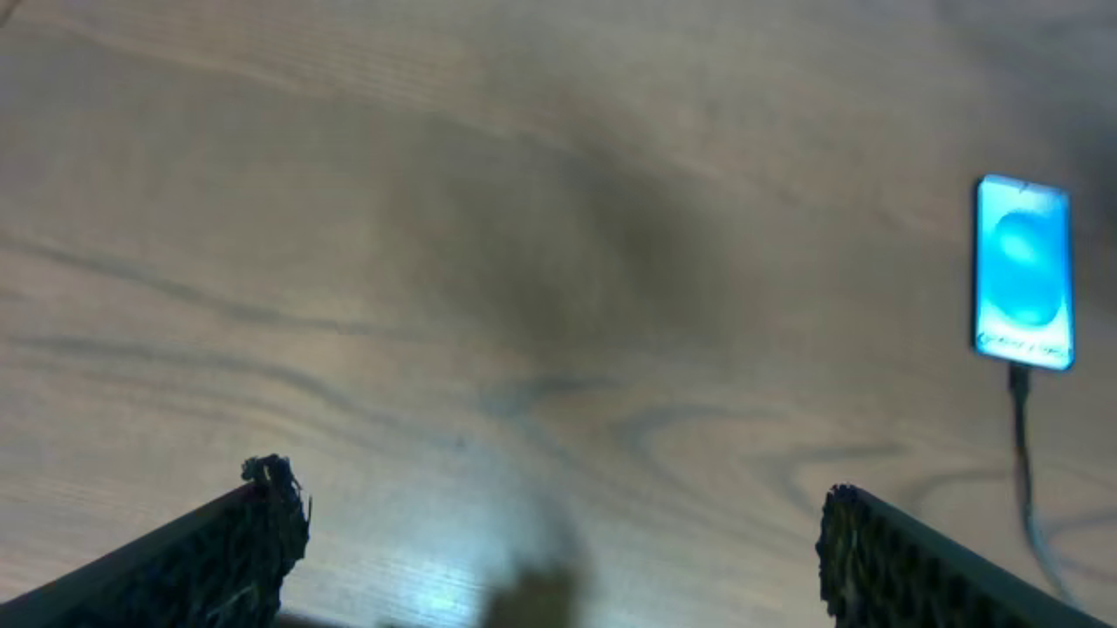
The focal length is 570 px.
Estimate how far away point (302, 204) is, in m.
0.442
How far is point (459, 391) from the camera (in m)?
0.408
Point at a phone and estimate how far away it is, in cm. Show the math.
Pixel: (1021, 210)
Edge pixels: (974, 272), (1070, 272)
Apparent size = 1070 − 974 = 96 px
Real size ≈ 7.9 cm
Depth = focal length × real size ÷ apparent size = 570 × 7.9 ÷ 96 = 46.9 cm
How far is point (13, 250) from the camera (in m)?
0.420
